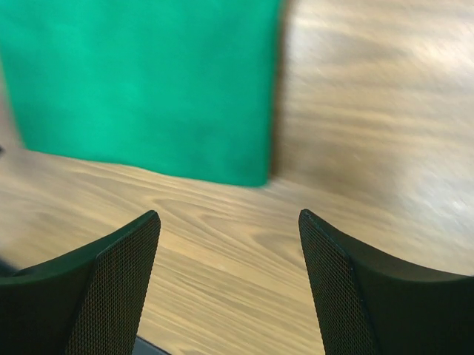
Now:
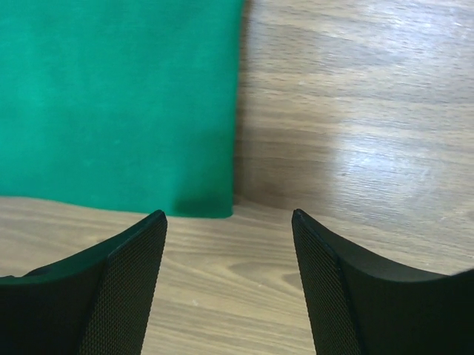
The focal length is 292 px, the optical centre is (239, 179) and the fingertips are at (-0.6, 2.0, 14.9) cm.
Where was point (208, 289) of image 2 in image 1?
[234, 256]
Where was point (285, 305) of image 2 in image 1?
[301, 281]
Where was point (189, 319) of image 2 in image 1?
[216, 282]
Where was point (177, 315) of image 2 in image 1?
[206, 277]
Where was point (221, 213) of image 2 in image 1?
[255, 183]
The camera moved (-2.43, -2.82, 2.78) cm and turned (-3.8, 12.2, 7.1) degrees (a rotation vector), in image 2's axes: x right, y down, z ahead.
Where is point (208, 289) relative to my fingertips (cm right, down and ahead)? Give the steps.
Same point in image 1: (234, 256)
Lens distortion: small
With the camera's turn undone = (234, 256) rotated by (3.8, -12.2, -7.1) degrees = (180, 241)
Disparity in y = 241 - 289 = -48 px
Pixels from centre = 241 - 179 = 62 px
Depth = (focal length * move down - pixels from centre * move ahead) / disparity = (292 * (-2.82) - 62 * 2.78) / (-48) = (-823.44 - 172.36) / (-48) = -995.8 / (-48) = 20.7 cm
Right of the camera = (x - centre x) * depth / focal length = (208 - 239) * 20.7 / 292 = -2.2 cm
Down from the camera = (y - centre y) * depth / focal length = (289 - 179) * 20.7 / 292 = 7.8 cm
From the fingertips = (right, down, depth) - fingertips = (-2.2, 7.8, 20.7) - (-0.6, 2.0, 14.9) = (-1.6, 5.8, 5.8) cm
Is that point where the fingertips would close? no
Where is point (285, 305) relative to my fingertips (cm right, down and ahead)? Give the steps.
Same point in image 1: (301, 281)
Lens distortion: small
With the camera's turn undone = (301, 281) rotated by (3.8, -12.2, -7.1) degrees = (248, 253)
Disparity in y = 253 - 305 = -52 px
Pixels from centre = 253 - 179 = 74 px
Depth = (focal length * move down - pixels from centre * move ahead) / disparity = (292 * (-2.82) - 74 * 2.78) / (-52) = (-823.44 - 205.72) / (-52) = -1029.16 / (-52) = 19.8 cm
Right of the camera = (x - centre x) * depth / focal length = (285 - 239) * 19.8 / 292 = 3.1 cm
Down from the camera = (y - centre y) * depth / focal length = (305 - 179) * 19.8 / 292 = 8.5 cm
From the fingertips = (right, down, depth) - fingertips = (3.1, 8.5, 19.8) - (-0.6, 2.0, 14.9) = (3.7, 6.5, 4.9) cm
Is that point where the fingertips would close? no
